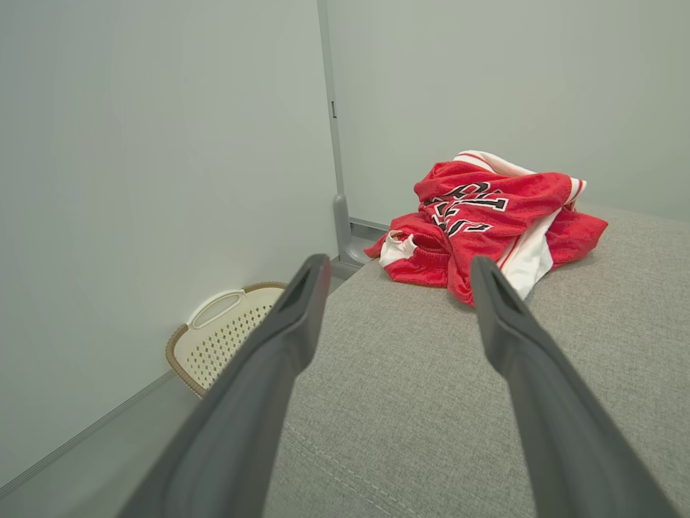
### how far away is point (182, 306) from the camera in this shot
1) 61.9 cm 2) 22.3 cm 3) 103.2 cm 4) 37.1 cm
1

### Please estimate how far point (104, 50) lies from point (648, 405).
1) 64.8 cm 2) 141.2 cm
1

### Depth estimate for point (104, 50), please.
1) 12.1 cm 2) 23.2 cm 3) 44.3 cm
3

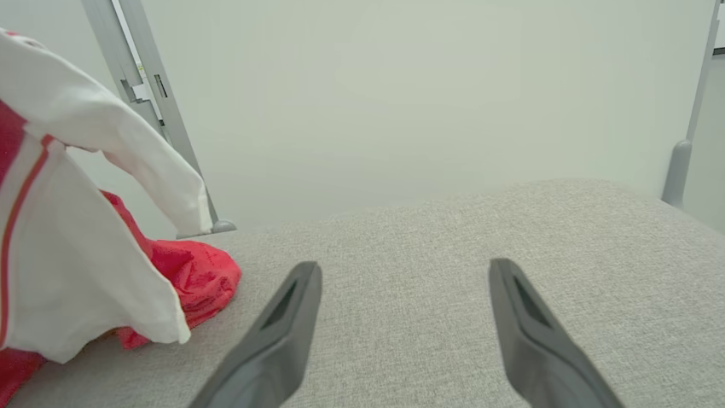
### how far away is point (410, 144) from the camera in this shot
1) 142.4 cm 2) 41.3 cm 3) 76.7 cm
3

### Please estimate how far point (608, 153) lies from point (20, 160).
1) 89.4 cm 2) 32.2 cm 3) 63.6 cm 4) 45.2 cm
1

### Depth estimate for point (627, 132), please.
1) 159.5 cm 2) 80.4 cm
2

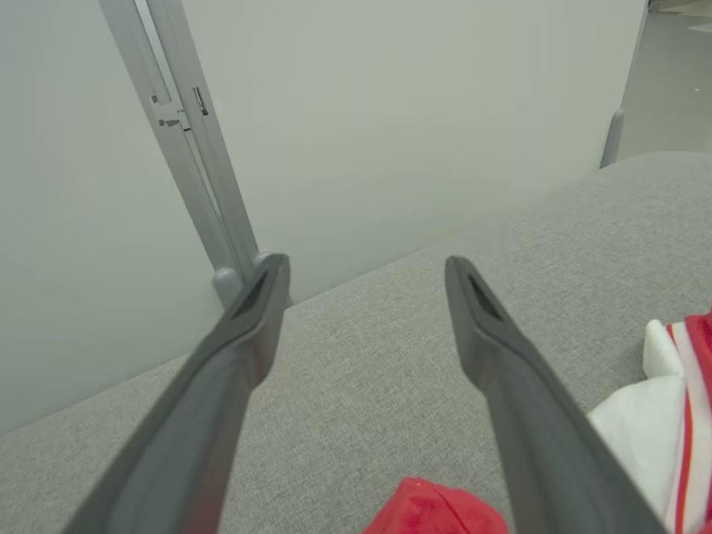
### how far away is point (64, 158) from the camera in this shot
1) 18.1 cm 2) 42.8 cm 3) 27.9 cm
2

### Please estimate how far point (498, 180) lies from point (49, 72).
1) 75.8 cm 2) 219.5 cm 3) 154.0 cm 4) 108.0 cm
1

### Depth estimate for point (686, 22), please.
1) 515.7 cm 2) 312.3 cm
2

